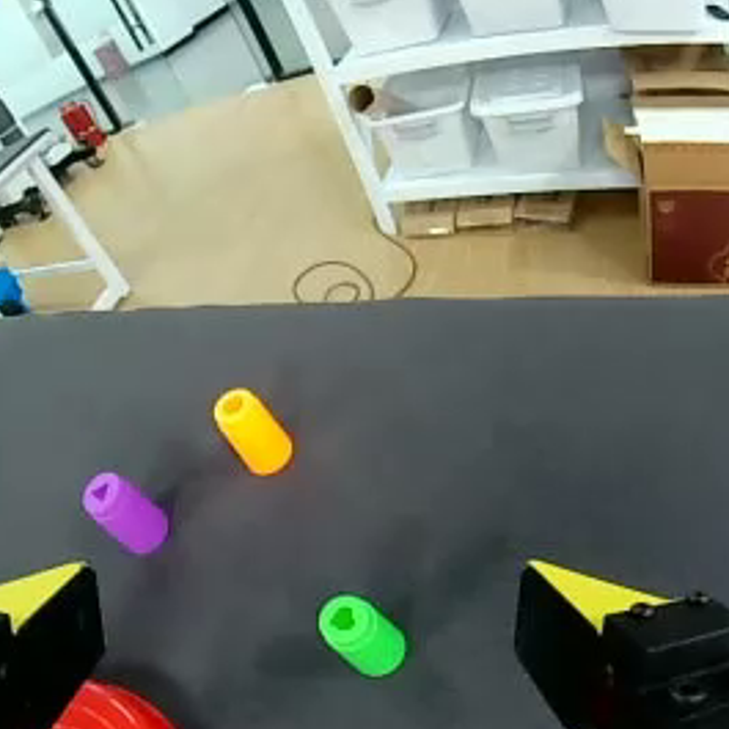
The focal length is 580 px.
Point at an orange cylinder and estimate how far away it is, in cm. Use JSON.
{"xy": [254, 430], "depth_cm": 35.7}
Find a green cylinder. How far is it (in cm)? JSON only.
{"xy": [350, 623], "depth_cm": 24.4}
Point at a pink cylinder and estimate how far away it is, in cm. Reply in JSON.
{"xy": [136, 524], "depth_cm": 35.3}
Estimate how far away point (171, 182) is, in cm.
277.6
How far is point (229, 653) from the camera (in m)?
0.30
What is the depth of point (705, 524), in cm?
24.3
